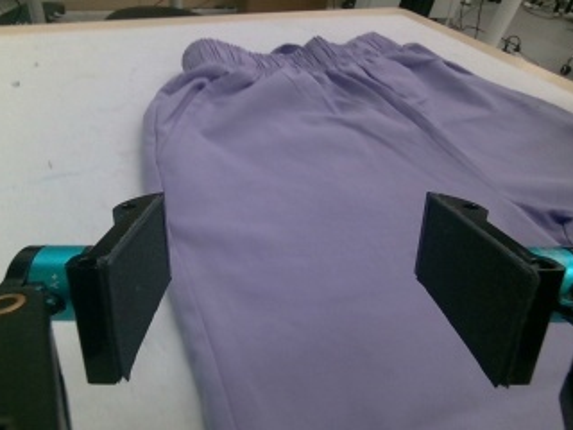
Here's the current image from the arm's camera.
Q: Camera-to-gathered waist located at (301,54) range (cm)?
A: 35.1 cm
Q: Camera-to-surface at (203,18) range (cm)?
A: 42.0 cm
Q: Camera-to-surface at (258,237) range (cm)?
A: 19.6 cm
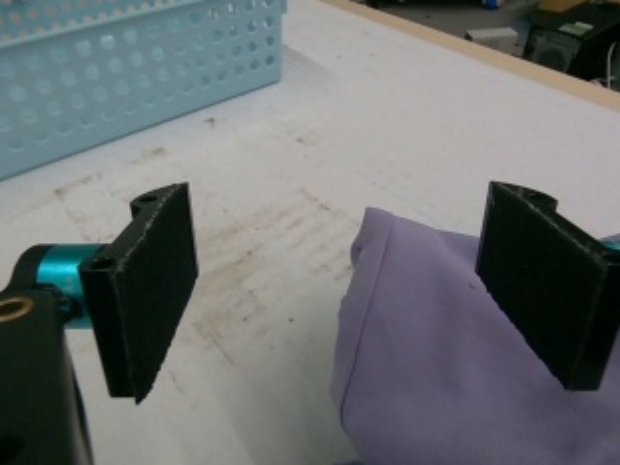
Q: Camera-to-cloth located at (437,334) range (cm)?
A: 13.6 cm
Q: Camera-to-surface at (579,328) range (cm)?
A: 7.7 cm
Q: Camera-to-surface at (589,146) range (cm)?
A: 30.0 cm
